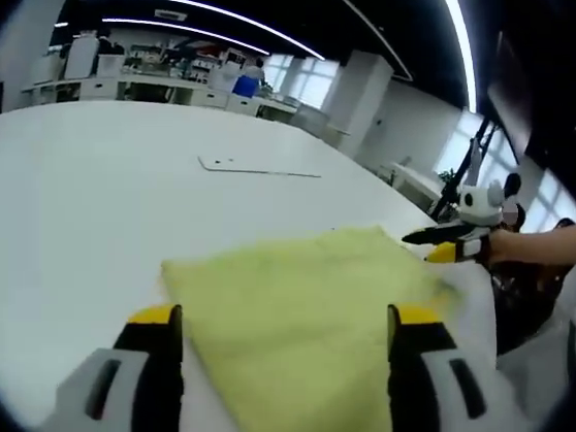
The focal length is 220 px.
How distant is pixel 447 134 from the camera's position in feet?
11.613

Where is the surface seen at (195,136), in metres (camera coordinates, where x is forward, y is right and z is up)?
(0.463, -0.219, 0.190)

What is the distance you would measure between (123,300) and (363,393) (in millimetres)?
200

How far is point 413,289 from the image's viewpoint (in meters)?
0.271

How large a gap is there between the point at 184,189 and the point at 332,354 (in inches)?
10.25

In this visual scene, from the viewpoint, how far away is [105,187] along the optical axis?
0.203 meters

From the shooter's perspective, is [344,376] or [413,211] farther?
[413,211]

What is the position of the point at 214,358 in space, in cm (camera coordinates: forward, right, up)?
(11.3, -4.7, -9.2)

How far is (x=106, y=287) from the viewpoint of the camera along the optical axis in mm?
118

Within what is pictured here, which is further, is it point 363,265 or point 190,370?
point 363,265

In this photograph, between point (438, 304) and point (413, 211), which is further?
point (413, 211)

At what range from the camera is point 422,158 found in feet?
13.083

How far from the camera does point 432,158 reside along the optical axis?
12.605 feet

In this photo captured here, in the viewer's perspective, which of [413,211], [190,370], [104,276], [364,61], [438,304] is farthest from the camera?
[364,61]

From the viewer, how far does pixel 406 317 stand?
0.091 meters

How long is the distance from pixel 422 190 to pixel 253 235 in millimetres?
2111

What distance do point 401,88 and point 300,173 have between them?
5393 mm

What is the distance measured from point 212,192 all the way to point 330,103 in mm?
4660

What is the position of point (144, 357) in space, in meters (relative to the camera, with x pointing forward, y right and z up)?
(0.054, -0.052, -0.052)

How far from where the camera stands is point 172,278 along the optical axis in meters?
0.153

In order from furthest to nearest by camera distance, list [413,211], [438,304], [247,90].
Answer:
[247,90] > [413,211] > [438,304]

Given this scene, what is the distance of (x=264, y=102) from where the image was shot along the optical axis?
96.36 inches

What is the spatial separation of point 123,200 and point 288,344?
232mm
